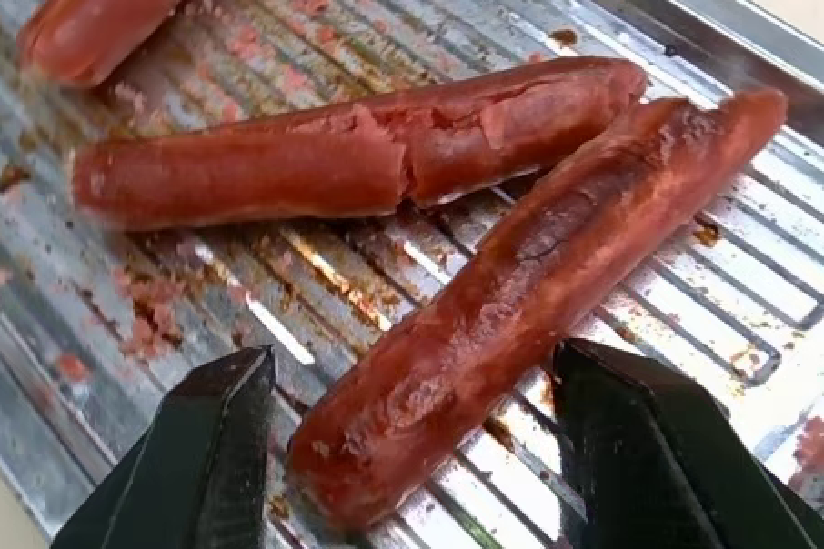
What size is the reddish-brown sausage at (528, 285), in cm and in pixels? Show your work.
True size ≈ 8.0 cm
Opposite edges: (313, 497), (705, 111)
Apparent size = √((705 - 313)² + (497 - 111)²) = 550 px
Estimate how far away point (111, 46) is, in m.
0.127
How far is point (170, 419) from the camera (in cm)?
8.4
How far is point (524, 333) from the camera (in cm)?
9.5
